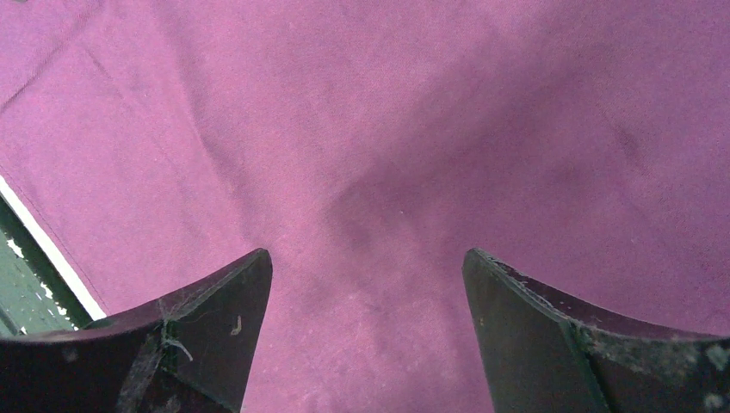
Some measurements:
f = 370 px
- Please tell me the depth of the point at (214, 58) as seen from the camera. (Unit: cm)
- About 20.0cm from the camera.
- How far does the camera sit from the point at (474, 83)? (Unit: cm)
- About 17.8cm from the camera.
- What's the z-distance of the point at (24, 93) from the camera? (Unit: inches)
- Estimated at 8.8in.
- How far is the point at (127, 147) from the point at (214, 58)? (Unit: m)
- Somewhere around 0.076m.
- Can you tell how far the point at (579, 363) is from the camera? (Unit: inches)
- Roughly 2.7in from the viewpoint.
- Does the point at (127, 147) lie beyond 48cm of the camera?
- No.
